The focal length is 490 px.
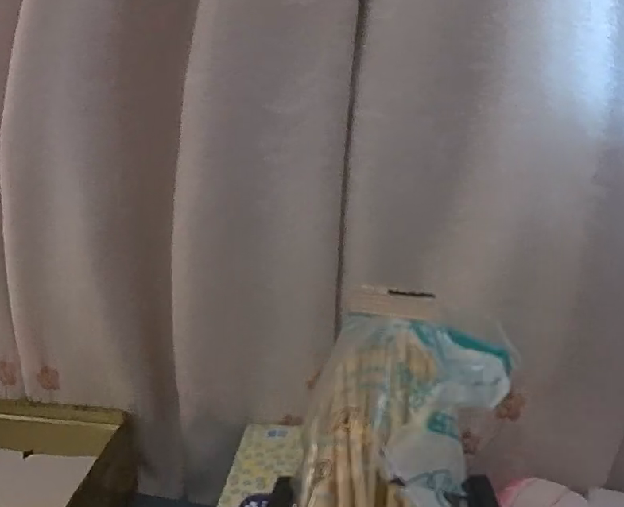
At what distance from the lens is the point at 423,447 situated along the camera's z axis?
0.095 m

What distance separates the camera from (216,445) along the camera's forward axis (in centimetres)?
28.9

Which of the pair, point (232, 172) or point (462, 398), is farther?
point (232, 172)

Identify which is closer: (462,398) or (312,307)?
(462,398)

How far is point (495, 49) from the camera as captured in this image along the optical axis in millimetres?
237

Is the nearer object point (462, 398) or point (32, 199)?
point (462, 398)

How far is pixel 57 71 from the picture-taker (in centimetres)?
23.8

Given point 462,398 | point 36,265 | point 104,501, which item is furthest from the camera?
point 36,265

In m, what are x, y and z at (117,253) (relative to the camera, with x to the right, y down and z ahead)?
(-0.114, -0.004, 0.270)

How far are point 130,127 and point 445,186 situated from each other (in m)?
0.178

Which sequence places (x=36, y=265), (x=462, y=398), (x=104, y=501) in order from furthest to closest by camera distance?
(x=36, y=265) > (x=104, y=501) > (x=462, y=398)

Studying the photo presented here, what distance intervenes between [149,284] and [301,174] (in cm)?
10.8

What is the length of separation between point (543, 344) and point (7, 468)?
0.367 m

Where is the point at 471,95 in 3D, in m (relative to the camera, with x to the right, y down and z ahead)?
(0.082, -0.089, 0.245)

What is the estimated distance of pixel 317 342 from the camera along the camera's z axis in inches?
11.17

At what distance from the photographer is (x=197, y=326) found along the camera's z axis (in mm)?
274

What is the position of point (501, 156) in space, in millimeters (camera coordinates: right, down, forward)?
(98, -56, 245)

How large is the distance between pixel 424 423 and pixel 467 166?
0.183m

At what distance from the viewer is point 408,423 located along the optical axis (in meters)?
0.101

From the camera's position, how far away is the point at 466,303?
261 mm

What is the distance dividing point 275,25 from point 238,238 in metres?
0.119

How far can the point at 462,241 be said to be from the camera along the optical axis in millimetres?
258

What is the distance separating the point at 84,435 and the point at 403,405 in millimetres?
272
